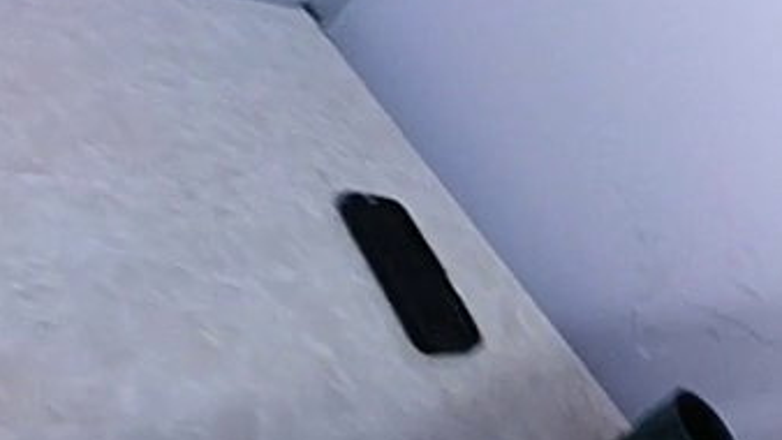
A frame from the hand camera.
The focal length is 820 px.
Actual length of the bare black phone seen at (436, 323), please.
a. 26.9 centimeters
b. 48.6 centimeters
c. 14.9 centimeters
c
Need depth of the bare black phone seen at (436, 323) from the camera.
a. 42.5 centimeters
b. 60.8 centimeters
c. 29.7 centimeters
b
